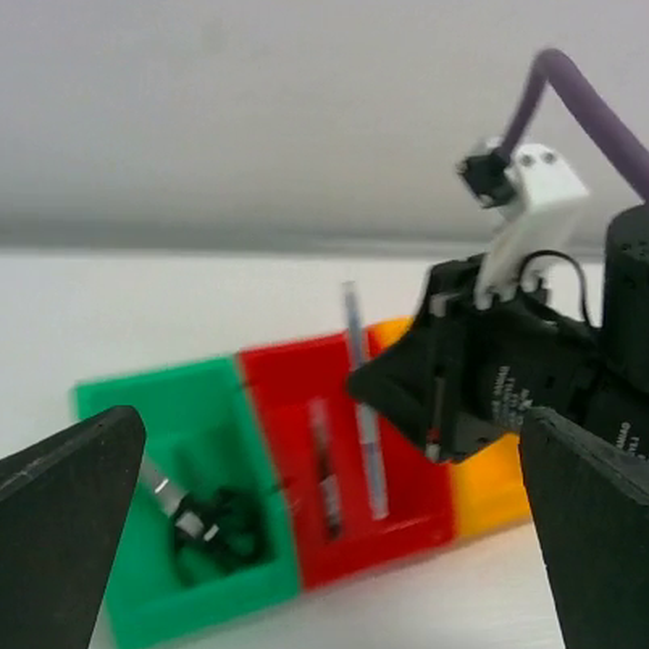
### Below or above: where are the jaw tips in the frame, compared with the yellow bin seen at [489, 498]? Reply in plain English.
In the frame, the jaw tips are above the yellow bin seen at [489, 498].

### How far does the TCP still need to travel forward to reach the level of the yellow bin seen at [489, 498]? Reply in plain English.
Along where the gripper points, the separation between its tips and the yellow bin is 5.1 in.

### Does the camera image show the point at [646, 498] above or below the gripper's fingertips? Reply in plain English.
In the camera image, the point at [646, 498] is below the gripper's fingertips.

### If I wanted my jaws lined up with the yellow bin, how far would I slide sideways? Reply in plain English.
Lining my fingers up with the yellow bin takes a sideways move of 4.2 in right.

